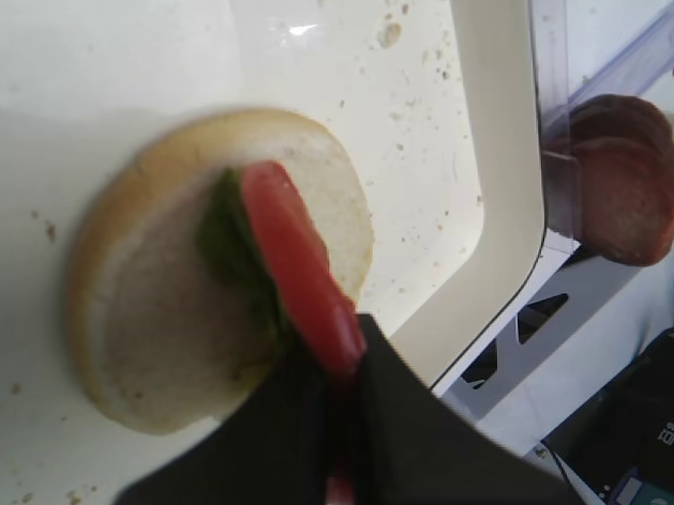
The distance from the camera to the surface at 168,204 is 0.119 meters.
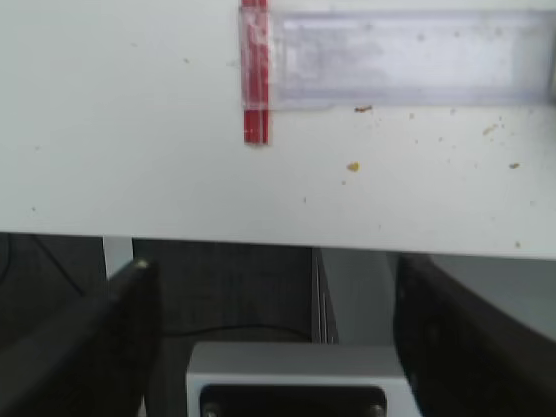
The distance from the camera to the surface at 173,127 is 0.212 meters.
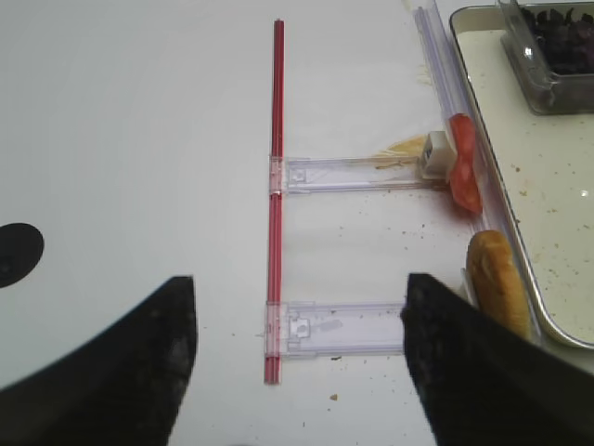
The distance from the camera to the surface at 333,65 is 0.490 meters.
